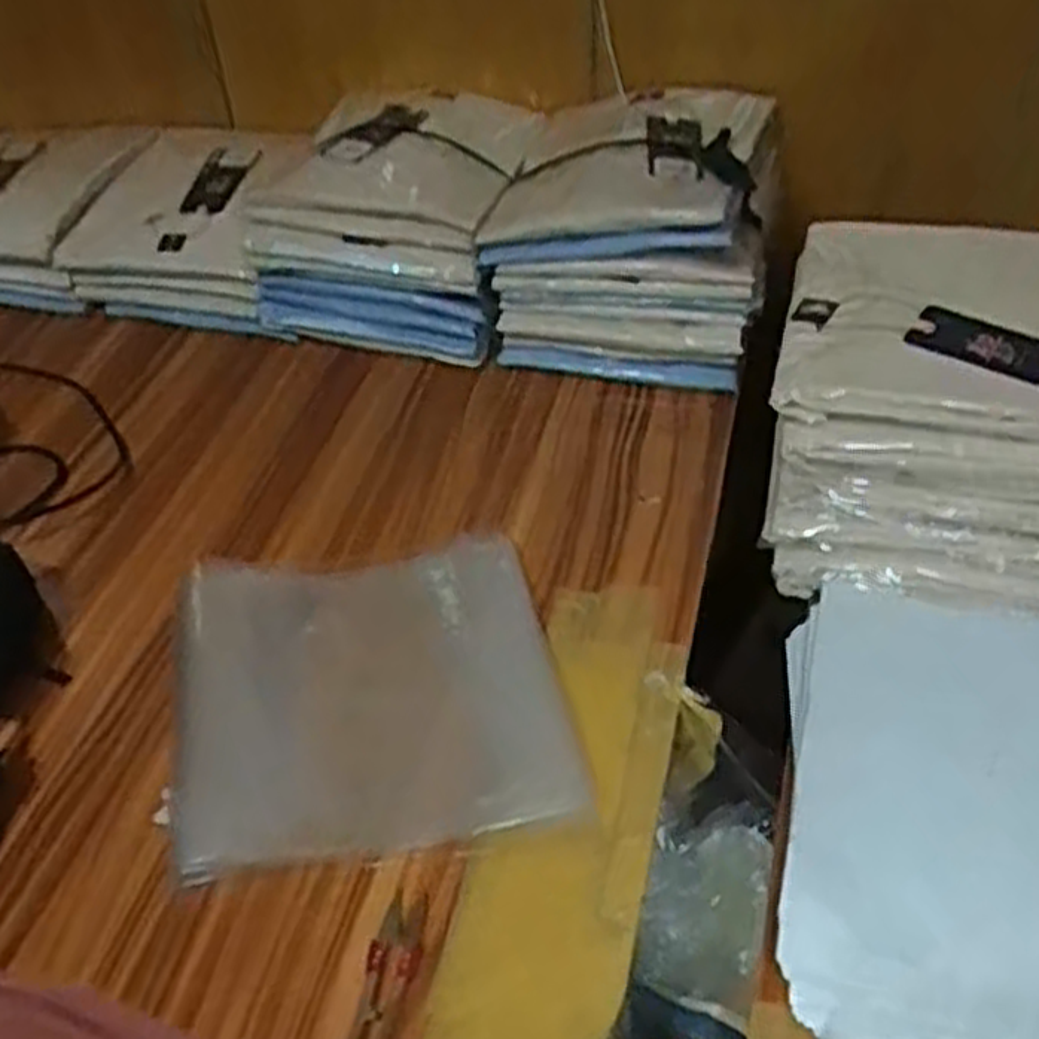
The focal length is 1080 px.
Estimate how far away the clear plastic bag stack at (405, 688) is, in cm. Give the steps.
Edges: (168, 789), (575, 726)
Actual size ~ 26.4 cm
Size in the image = sqrt((575 - 168)**2 + (789 - 726)**2) = 412 px
Depth = focal length * actual size / size in the image = 1080 * 26.4 / 412 = 69.2 cm
